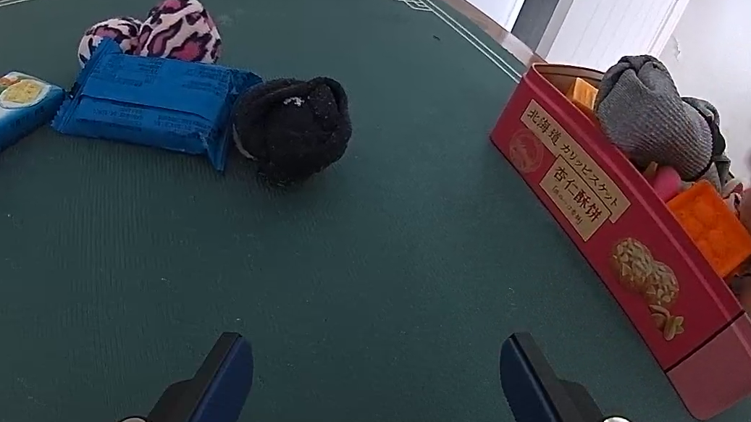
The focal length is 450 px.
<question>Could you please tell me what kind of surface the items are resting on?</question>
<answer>They are resting on a flat, dark green surface with pale lines near its far edge.</answer>
<question>Let me know the depth of the grey sock located at 652,119. Give it in centimetres. Round it. Reply in plain English.</question>
<answer>Estimated at 20 centimetres.</answer>
<question>Quick check: width of the black sock located at 294,129? Give it in centimetres. Round it. Reply in plain English.</question>
<answer>6 centimetres, roughly.</answer>
<question>the depth at the leopard sock located at 167,32? Give it in centimetres. Round it. Reply in plain English.</question>
<answer>The camera is 21 centimetres from the leopard sock located at 167,32.</answer>
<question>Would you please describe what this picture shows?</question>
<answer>A two-fingered gripper is over a dark green surface holding a blue wrapped packet, a partly visible blue package, a black rolled-up sock-like bundle, a pink and black leopard-print bundle, and a red box filled with grey fabric and orange items.</answer>
